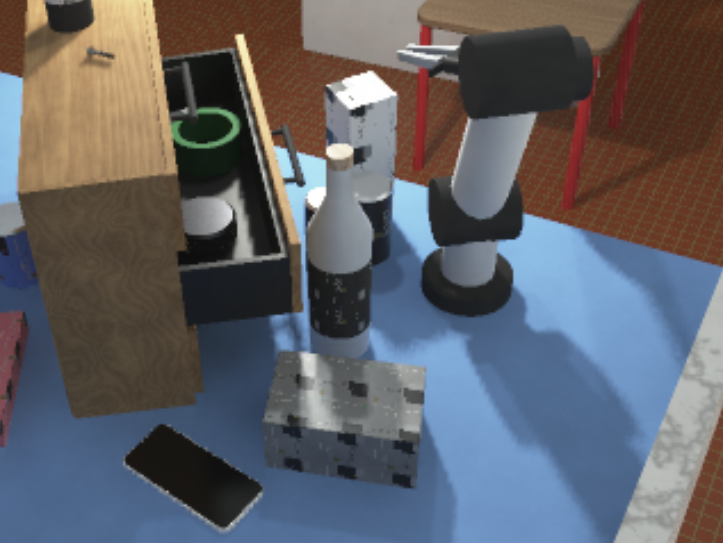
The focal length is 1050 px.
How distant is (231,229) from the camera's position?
1.31m

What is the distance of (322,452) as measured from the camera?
120.8 cm

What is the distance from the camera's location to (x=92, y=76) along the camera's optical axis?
120.4cm

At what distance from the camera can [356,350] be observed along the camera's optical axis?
4.475 ft

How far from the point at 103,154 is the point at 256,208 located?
1.091ft

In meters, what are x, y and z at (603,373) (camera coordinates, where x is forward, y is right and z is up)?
(1.369, 0.277, -0.120)

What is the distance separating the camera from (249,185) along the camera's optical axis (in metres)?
1.43

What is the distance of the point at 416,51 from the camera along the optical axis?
65.64 inches

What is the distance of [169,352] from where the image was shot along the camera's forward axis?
1.24 m

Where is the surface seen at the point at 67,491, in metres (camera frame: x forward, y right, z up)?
(1.198, -0.340, -0.261)

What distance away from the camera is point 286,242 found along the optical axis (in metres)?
1.21

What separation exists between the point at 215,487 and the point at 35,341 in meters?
0.35

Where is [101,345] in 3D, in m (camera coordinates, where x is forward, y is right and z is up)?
(1.204, -0.301, -0.089)

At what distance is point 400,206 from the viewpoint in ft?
5.25
